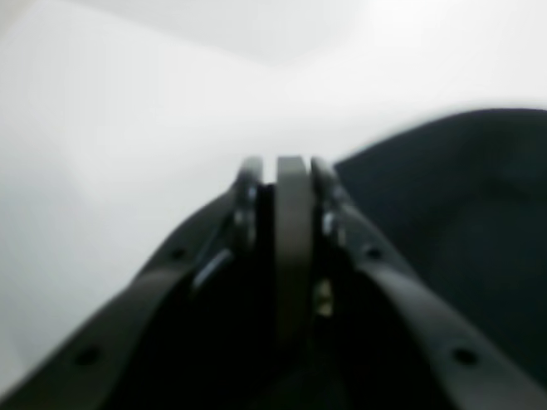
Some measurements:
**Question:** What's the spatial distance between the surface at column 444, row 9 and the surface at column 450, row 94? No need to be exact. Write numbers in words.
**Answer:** five centimetres

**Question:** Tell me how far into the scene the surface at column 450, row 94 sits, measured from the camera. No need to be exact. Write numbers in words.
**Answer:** twenty-three centimetres

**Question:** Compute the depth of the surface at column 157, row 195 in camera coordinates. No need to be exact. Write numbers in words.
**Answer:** twenty-three centimetres

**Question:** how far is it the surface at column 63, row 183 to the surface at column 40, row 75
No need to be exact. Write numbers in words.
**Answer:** six centimetres

